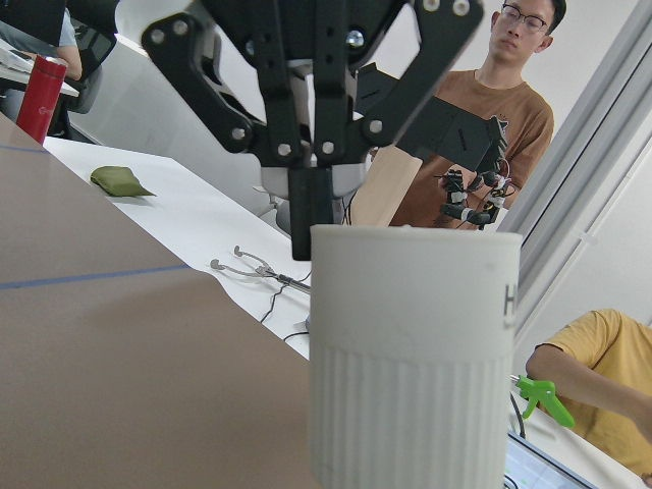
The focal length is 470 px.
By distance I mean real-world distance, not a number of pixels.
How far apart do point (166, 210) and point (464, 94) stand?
1.091m

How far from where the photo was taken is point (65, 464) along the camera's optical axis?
0.348 m

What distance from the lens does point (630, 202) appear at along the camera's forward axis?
2.087 m

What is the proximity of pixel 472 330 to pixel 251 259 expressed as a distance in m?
1.022

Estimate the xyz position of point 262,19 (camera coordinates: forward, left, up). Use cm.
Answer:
(16.6, 2.3, 7.9)

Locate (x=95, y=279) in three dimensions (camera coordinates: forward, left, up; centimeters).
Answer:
(58.4, 28.8, -4.6)

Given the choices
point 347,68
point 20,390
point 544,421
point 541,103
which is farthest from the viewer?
point 541,103

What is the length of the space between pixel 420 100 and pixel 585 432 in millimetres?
1279

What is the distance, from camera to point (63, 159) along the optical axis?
1.176 meters

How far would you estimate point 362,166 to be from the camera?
0.183 metres

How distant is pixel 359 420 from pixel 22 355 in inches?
15.41

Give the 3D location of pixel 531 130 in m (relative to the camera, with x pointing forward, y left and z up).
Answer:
(1.584, -0.686, 0.377)

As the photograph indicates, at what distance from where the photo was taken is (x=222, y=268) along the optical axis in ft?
3.357

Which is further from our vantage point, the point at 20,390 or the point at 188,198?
the point at 188,198

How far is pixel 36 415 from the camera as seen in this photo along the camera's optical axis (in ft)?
1.229

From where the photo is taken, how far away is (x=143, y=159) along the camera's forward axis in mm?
1492

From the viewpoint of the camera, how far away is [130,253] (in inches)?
27.11

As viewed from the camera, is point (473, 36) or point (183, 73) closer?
point (473, 36)

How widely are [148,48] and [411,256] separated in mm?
124

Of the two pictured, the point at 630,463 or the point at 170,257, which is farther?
the point at 630,463

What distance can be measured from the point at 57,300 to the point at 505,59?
1.579 metres

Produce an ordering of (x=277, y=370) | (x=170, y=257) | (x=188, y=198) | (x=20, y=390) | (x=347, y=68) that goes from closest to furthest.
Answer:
1. (x=347, y=68)
2. (x=20, y=390)
3. (x=277, y=370)
4. (x=170, y=257)
5. (x=188, y=198)

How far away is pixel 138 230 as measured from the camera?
0.766m
